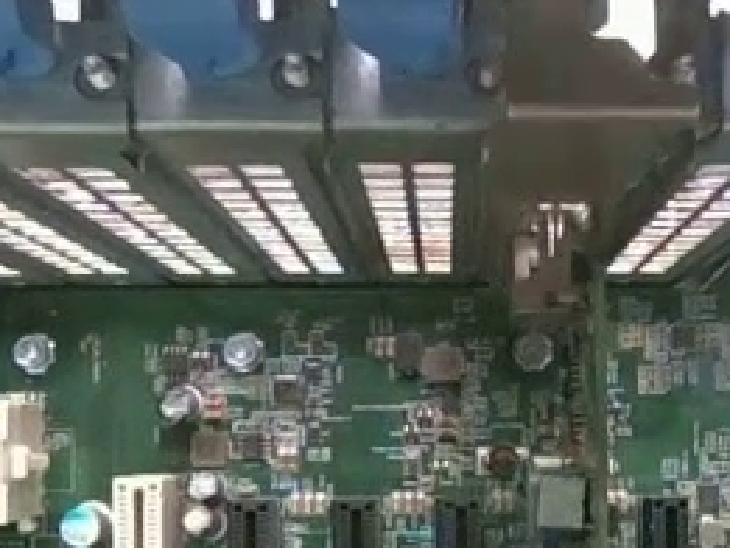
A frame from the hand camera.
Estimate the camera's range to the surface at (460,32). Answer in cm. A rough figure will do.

12

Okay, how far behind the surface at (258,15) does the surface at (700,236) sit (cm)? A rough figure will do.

6

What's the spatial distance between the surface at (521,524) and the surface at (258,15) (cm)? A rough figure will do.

13

